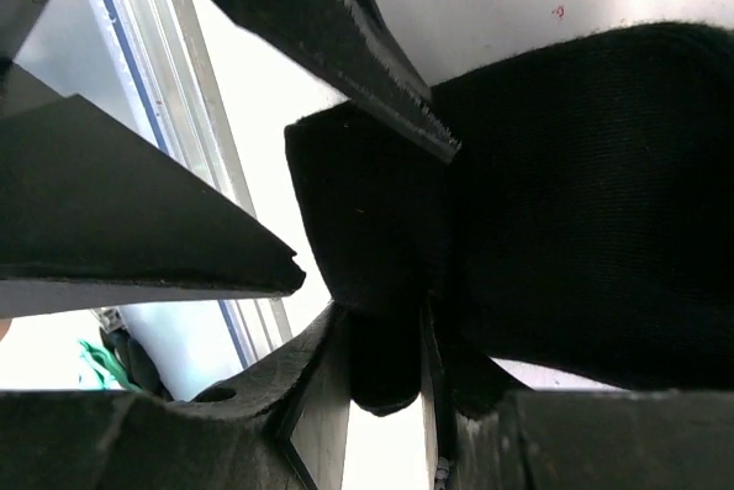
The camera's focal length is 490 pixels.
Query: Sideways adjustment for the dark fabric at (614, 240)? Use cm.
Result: right: 4.9 cm
